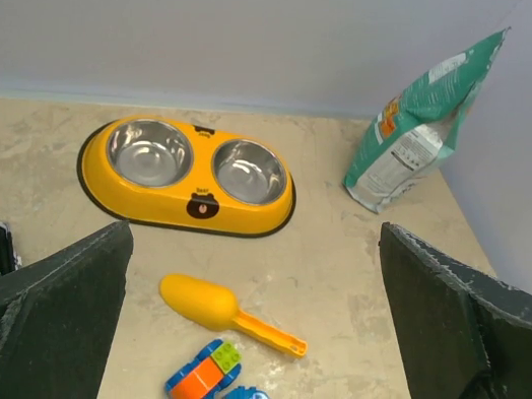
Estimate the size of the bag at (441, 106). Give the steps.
Actual size ≈ 37.5 cm
Opposite edges: (352, 196), (499, 49)
Size in the image = sqrt((499 - 352)^2 + (196 - 49)^2) = 208 px
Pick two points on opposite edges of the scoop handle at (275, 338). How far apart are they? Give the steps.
Actual size ≈ 11.4 cm
Opposite edges: (235, 318), (305, 353)
Size in the image = sqrt((305 - 235)^2 + (353 - 318)^2) = 78 px
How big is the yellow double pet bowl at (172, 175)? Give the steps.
Actual size ≈ 36.4 cm
Opposite edges: (78, 160), (294, 190)
Size in the image = sqrt((294 - 78)^2 + (190 - 160)^2) = 218 px
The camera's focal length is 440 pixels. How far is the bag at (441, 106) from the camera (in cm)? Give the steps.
Distance from the camera = focal length * actual size / size in the image = 440 * 37.5 / 208 = 79.3 cm
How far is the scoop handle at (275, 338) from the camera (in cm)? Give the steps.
Distance from the camera = focal length * actual size / size in the image = 440 * 11.4 / 78 = 64.3 cm
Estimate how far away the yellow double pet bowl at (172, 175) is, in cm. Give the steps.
Distance from the camera = focal length * actual size / size in the image = 440 * 36.4 / 218 = 73.5 cm
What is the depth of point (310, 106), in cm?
99.0
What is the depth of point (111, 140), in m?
0.699
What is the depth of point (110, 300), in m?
0.128
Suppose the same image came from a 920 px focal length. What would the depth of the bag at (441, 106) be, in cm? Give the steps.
Distance from the camera = focal length * actual size / size in the image = 920 * 37.5 / 208 = 165.9 cm
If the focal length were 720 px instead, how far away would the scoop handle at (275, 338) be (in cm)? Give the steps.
Distance from the camera = focal length * actual size / size in the image = 720 * 11.4 / 78 = 105.2 cm
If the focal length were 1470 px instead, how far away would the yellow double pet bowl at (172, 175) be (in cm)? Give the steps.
Distance from the camera = focal length * actual size / size in the image = 1470 * 36.4 / 218 = 245.4 cm
